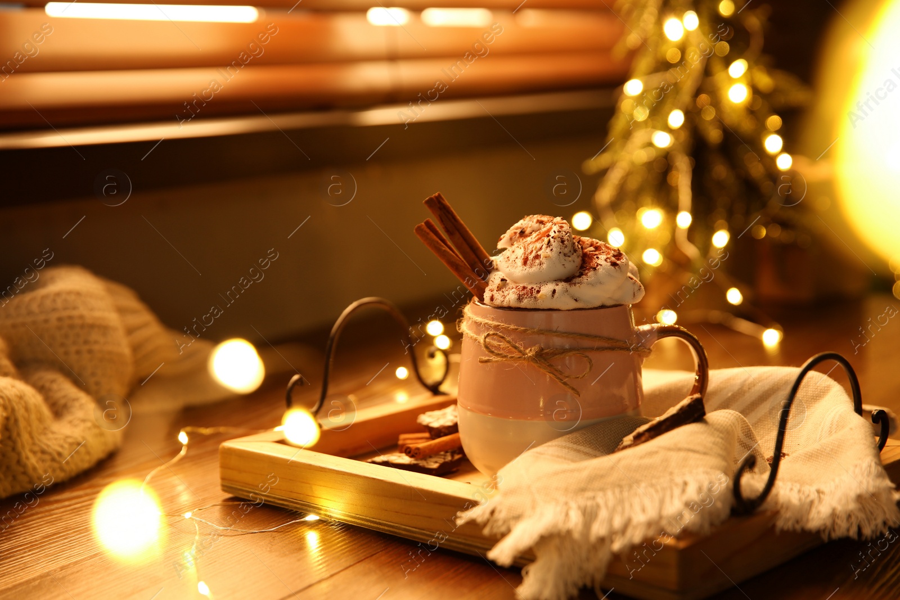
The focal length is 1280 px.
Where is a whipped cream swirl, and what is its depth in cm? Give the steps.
Position in the image: (558, 269)
Edges: (495, 262), (639, 282)
Apparent size = sqrt((639 - 495)^2 + (282 - 262)^2) = 145 px
Real size ≈ 7.1 cm
Depth = focal length * real size / apparent size = 1280 * 7.1 / 145 = 62.7 cm
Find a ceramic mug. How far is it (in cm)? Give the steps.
Position in the image: (531, 384)
Edges: (459, 402), (691, 334)
Apparent size = sqrt((691 - 459)^2 + (402 - 334)^2) = 242 px
Real size ≈ 11.8 cm
Depth = focal length * real size / apparent size = 1280 * 11.8 / 242 = 62.4 cm
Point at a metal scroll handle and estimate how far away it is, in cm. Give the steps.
Position in the image: (334, 343)
Edges: (287, 384), (442, 350)
Apparent size = sqrt((442 - 287)^2 + (384 - 350)^2) = 159 px
Real size ≈ 9.2 cm
Depth = focal length * real size / apparent size = 1280 * 9.2 / 159 = 74.1 cm
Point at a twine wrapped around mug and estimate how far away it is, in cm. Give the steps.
Position in the image: (538, 351)
Edges: (457, 328), (647, 355)
Apparent size = sqrt((647 - 457)^2 + (355 - 328)^2) = 192 px
Real size ≈ 9.3 cm
Depth = focal length * real size / apparent size = 1280 * 9.3 / 192 = 62.0 cm
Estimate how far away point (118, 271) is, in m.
0.95
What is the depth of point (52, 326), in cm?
80.4
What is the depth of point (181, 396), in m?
0.91
